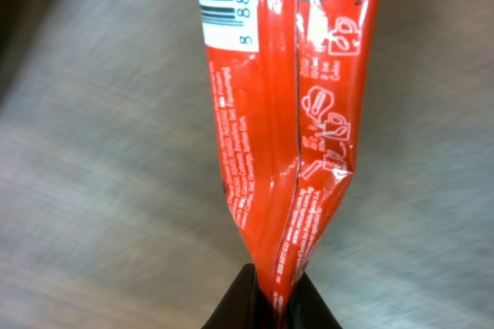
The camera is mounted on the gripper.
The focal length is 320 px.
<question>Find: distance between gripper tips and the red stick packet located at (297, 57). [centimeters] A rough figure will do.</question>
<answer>roughly 6 centimetres</answer>
